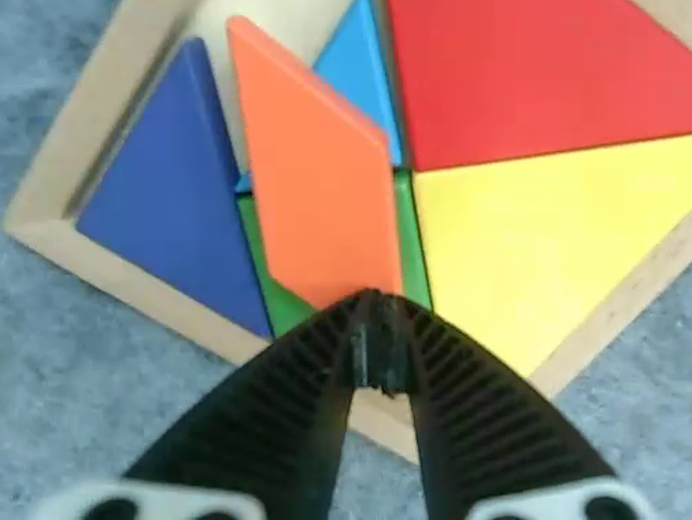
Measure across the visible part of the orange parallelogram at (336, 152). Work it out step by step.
Physical span ≈ 2.7 cm
Opposite edges: (250, 167), (386, 144)
Span in the image = √((386 - 250)² + (167 - 144)²) = 138 px
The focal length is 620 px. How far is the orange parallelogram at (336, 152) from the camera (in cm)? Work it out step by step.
Depth = focal length × physical span / span in the image = 620 × 2.7 / 138 = 12.1 cm
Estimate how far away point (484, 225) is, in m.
0.125
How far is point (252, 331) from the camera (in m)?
0.136
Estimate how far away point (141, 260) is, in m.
0.131
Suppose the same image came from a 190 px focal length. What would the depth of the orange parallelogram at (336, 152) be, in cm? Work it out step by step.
Depth = focal length × physical span / span in the image = 190 × 2.7 / 138 = 3.7 cm
